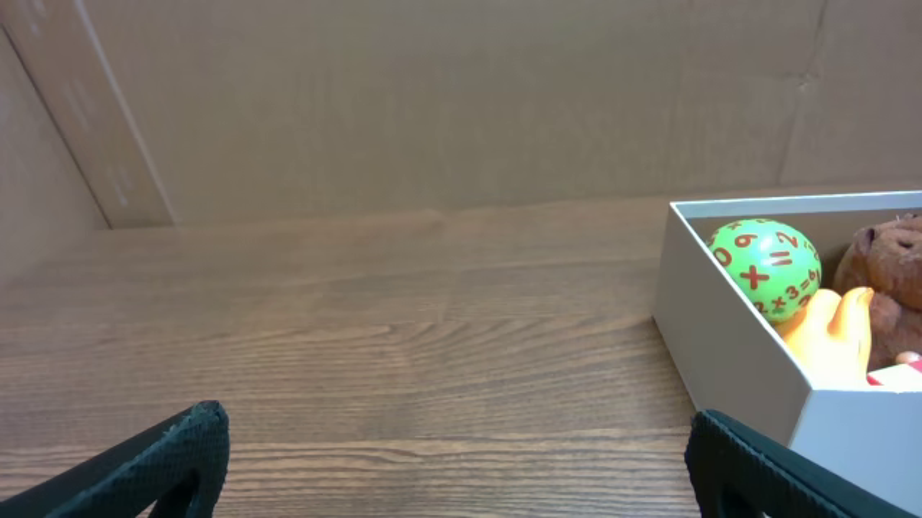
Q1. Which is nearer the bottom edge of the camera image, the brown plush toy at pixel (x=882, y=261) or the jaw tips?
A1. The jaw tips.

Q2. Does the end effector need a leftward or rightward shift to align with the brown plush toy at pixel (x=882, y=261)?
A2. right

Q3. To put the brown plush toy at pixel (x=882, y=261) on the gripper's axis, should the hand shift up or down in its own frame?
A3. down

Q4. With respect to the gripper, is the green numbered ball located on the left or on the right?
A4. right

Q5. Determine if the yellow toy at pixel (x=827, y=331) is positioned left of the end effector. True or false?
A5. False.

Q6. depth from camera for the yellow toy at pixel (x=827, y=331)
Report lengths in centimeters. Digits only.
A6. 26.4

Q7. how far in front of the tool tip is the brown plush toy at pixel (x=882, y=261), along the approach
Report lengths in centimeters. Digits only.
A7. 17.7

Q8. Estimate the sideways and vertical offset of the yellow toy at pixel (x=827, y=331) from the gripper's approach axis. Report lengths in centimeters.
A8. right 20.9 / down 8.0

